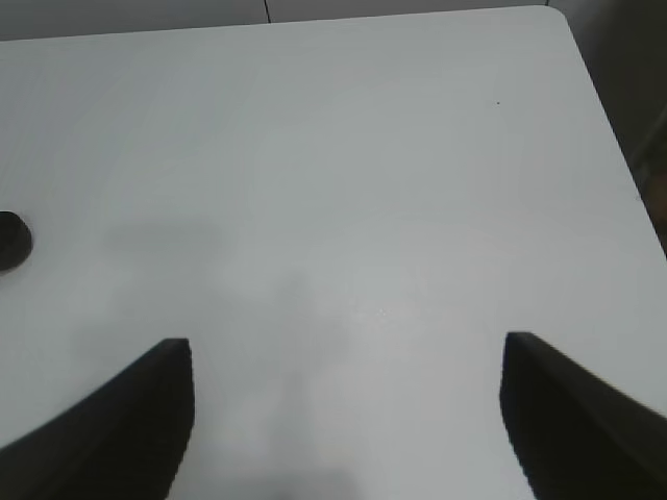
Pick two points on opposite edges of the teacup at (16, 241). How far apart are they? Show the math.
True size ≈ 4.1 cm
Edges: (16, 215), (16, 267)
Apparent size = 267 − 215 = 52 px
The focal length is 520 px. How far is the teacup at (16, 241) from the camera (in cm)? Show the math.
Distance = focal length × true size ÷ apparent size = 520 × 4.1 ÷ 52 = 41.0 cm
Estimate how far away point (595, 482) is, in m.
0.063
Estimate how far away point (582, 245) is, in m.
0.419
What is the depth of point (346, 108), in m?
0.524
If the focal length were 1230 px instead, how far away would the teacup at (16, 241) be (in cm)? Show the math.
Distance = focal length × true size ÷ apparent size = 1230 × 4.1 ÷ 52 = 97.0 cm
